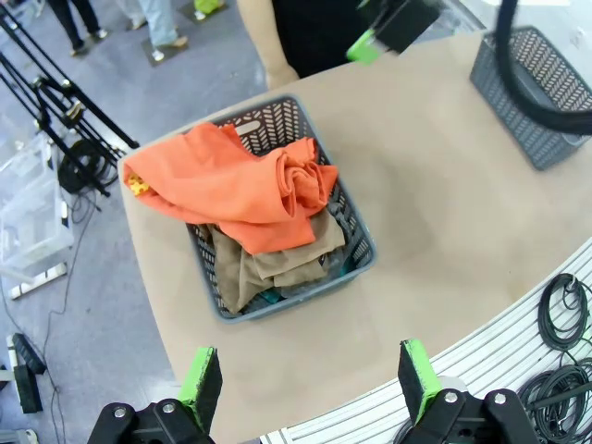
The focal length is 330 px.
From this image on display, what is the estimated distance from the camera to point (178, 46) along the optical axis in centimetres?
187.6

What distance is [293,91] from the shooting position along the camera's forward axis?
65.1 centimetres

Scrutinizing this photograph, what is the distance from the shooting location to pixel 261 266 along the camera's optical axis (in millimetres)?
424

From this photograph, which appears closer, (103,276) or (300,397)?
(300,397)

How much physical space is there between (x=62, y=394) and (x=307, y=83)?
1806mm

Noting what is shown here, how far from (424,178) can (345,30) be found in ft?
1.276

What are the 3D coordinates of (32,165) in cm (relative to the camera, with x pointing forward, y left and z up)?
(161.1, 170.7, 45.7)

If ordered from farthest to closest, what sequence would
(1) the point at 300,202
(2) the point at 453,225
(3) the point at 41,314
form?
1. (3) the point at 41,314
2. (2) the point at 453,225
3. (1) the point at 300,202

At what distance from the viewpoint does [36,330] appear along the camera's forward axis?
138.3cm

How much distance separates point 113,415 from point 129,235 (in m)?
1.634

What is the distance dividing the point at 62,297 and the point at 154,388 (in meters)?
0.712

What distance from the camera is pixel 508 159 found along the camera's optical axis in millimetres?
587

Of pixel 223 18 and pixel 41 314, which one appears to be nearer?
pixel 41 314

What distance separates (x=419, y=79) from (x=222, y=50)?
1.631 m

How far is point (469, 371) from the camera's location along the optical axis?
2.009ft

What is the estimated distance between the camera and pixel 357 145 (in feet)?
1.990

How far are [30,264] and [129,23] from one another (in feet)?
6.447

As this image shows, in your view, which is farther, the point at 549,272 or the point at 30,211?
the point at 30,211

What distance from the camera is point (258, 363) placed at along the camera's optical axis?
50.5 centimetres

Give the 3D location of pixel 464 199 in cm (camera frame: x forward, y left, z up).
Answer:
(56.6, -30.4, 7.0)

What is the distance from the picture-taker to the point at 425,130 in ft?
2.005

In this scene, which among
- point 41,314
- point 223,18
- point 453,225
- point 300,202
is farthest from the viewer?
point 223,18

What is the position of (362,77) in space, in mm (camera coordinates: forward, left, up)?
(655, -132, 343)
